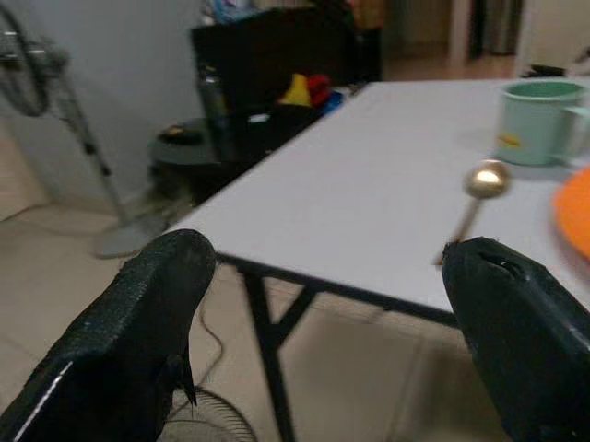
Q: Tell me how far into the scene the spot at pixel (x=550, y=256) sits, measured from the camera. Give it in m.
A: ~0.309 m
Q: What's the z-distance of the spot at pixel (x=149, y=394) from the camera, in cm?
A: ~6.6 cm
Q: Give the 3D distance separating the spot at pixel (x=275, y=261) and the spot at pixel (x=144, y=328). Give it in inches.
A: ~12.0 in
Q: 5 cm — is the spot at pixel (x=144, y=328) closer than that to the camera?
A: no
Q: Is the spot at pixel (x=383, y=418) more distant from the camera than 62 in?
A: no
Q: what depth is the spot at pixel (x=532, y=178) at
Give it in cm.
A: ~42.4 cm
